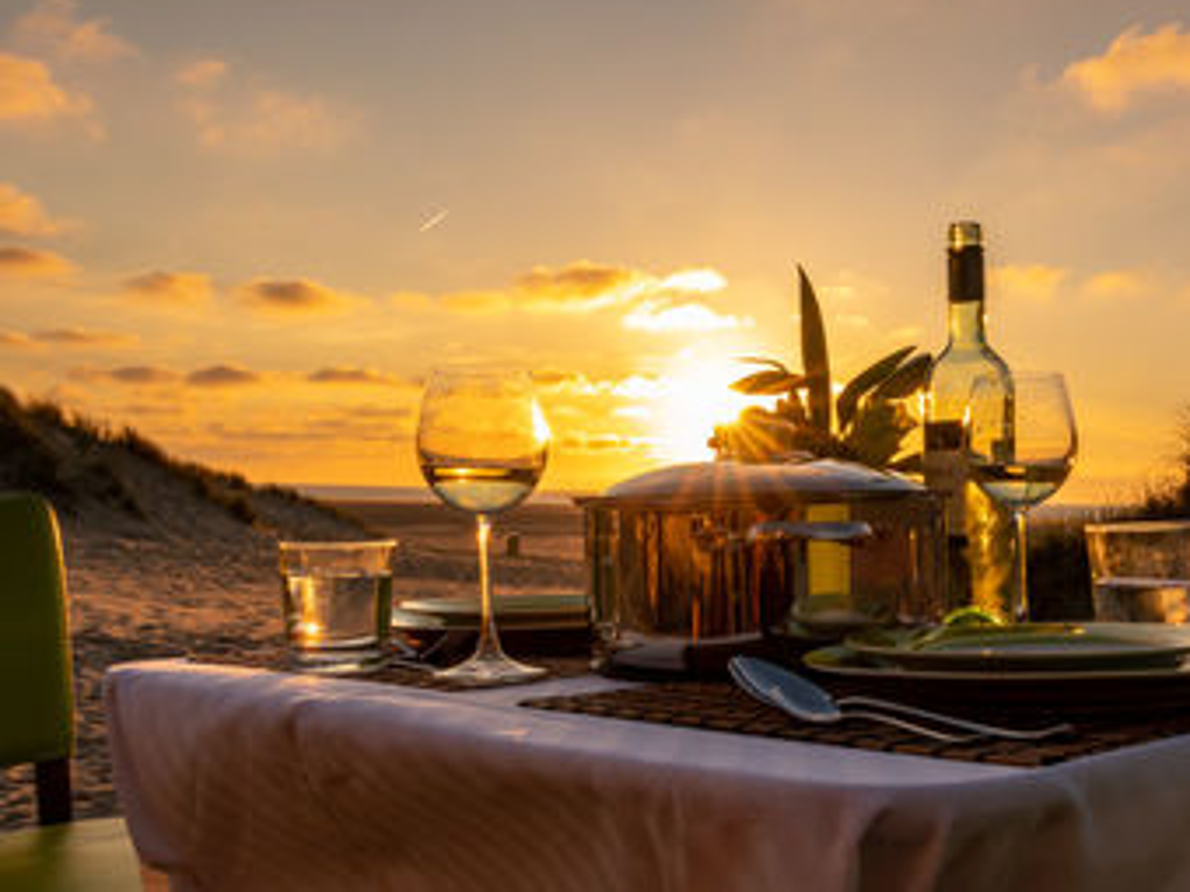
Operator: The wine bottle, length end to end?
Robot: ~26.7 centimetres
Operator: What's the depth of the white plate located at (1170, 669) in this frame?
Robot: ~113.3 centimetres
Operator: How wide is the wine bottle from the gripper's point of view?
Robot: ~6.1 centimetres
Operator: Do you think the wine bottle or the placemat located at (1013, 715) is closer to the camera?
Robot: the placemat
